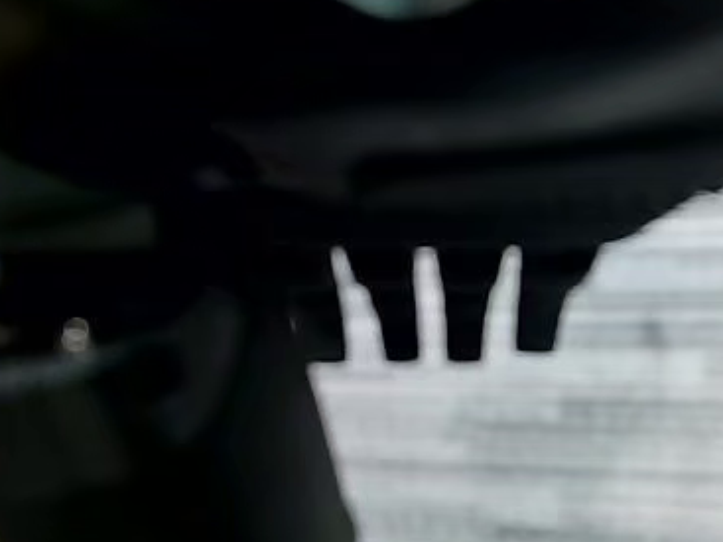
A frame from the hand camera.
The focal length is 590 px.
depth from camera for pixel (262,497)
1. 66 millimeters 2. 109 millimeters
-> 1. 66 millimeters
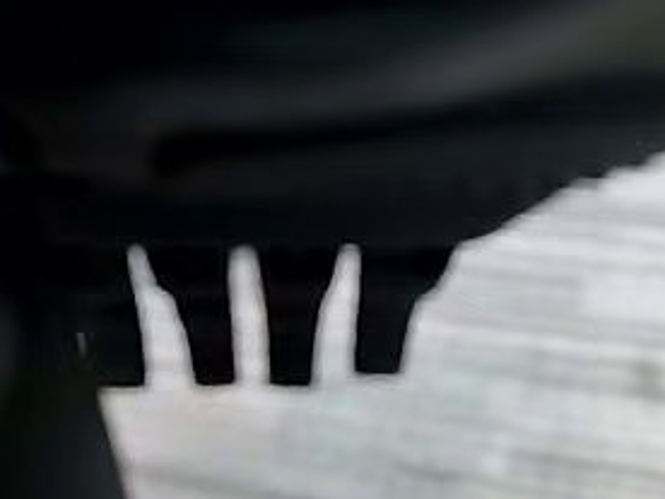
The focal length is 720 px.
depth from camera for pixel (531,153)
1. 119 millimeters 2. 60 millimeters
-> 2. 60 millimeters
